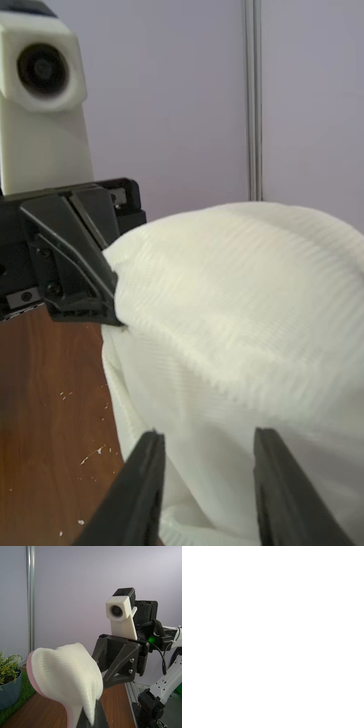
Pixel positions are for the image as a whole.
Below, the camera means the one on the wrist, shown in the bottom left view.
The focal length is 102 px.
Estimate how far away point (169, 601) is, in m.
0.549
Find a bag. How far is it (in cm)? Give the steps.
Position in the image: (65, 672)
Edges: (44, 648), (94, 713)
Size in pixels = sqrt((94 - 44)**2 + (713 - 648)**2) = 82 px
Actual size ~ 6.8 cm
Distance = focal length * actual size / size in pixels = 102 * 6.8 / 82 = 8.5 cm
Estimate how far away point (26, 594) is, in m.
0.598
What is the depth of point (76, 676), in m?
0.078
